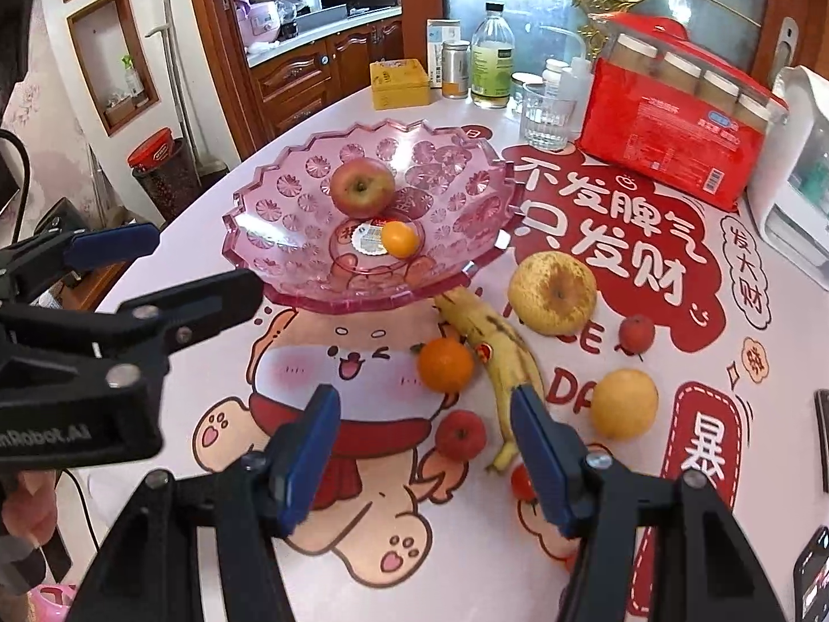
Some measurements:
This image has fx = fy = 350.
The small orange fruit at (444, 361) has a depth from the camera of 0.233 m.
The small orange fruit at (444, 361) is approximately 0.038 m in width.
Given the red apple at (361, 183) and the rough yellow fruit at (552, 292), the farther one from the lens is the red apple.
The width of the red apple at (361, 183) is 0.064 m.
